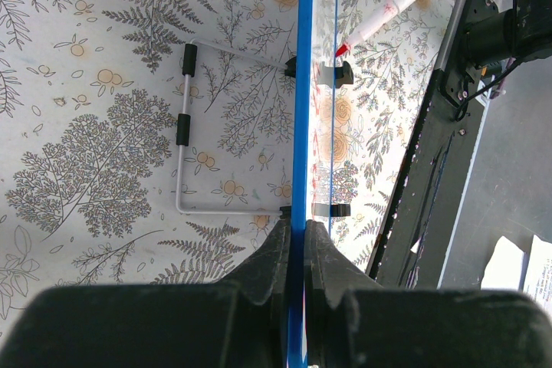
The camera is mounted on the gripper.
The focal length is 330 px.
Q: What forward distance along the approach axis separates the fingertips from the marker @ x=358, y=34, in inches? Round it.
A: 3 in
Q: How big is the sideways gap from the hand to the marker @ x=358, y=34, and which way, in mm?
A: right: 27 mm
